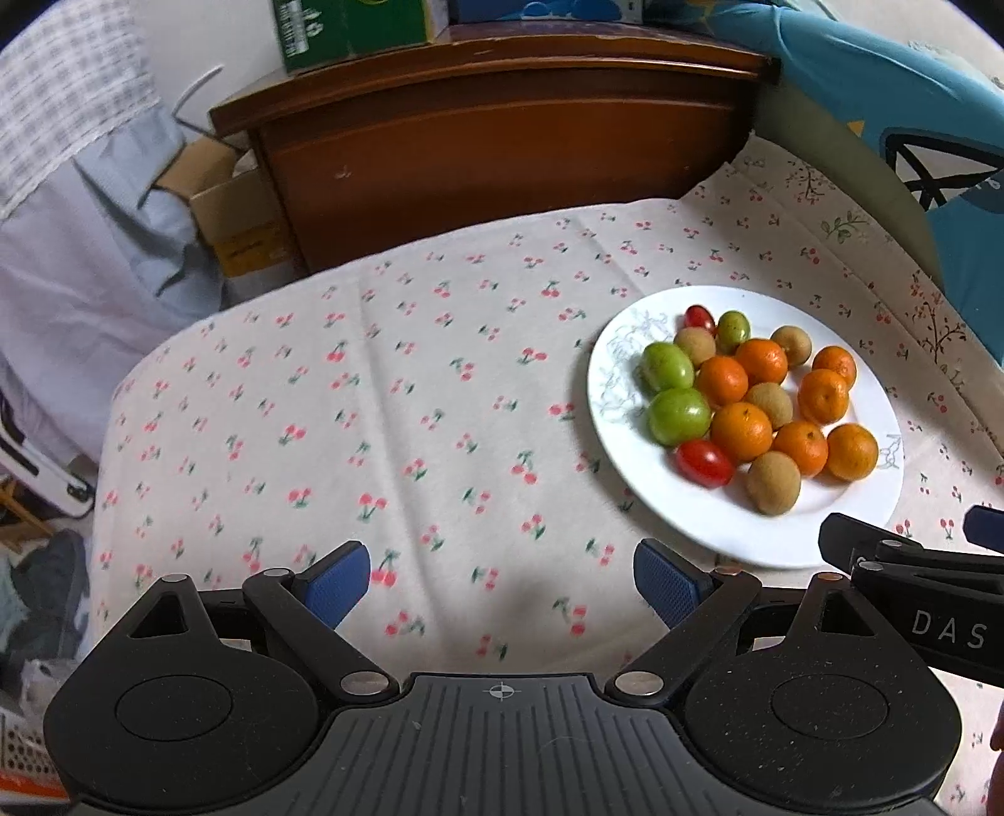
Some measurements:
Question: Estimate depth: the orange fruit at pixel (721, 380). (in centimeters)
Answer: 23.2

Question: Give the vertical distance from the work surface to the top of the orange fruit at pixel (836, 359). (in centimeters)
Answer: 3.4

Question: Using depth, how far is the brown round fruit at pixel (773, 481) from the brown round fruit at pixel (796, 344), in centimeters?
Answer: 10.9

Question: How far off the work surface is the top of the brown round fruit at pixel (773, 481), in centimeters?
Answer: 3.1

